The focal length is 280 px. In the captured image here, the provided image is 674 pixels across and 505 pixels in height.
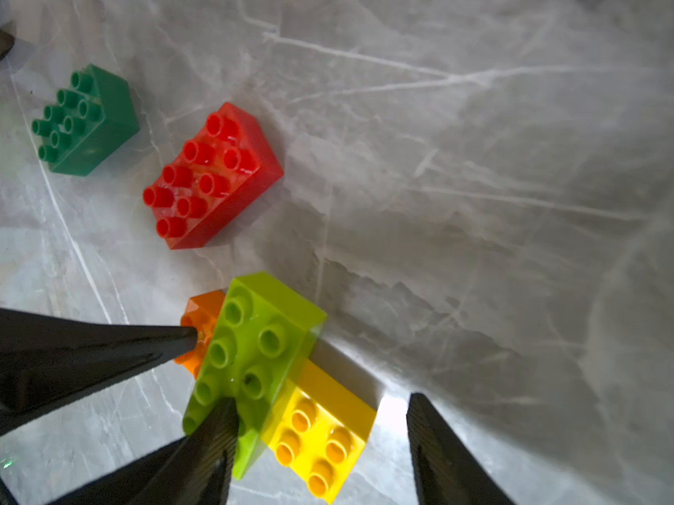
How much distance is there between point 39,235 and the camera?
20.7 cm

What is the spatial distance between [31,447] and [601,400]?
15.87 inches

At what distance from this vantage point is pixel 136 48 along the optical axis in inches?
6.16

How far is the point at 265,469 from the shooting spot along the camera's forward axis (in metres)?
0.14

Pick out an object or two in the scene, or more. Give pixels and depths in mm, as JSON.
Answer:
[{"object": "lime brick", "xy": [259, 345], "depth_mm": 91}, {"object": "orange brick", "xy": [204, 308], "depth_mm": 126}]

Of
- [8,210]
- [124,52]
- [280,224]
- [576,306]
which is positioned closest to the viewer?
[576,306]

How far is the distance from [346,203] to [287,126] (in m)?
0.04

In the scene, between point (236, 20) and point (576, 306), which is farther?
point (236, 20)

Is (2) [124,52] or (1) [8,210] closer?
(2) [124,52]

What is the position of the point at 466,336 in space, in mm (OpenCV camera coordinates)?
(47, 29, 109)

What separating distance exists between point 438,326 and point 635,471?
67 millimetres

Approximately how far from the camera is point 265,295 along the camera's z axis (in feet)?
0.31

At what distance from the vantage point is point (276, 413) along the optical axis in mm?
103

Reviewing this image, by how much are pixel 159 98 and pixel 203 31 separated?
0.04 m

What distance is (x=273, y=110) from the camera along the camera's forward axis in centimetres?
12.9

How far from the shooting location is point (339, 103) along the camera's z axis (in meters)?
0.12

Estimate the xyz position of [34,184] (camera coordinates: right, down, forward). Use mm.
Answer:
(-239, -50, 205)

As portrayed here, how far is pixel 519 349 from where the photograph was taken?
10.4 centimetres
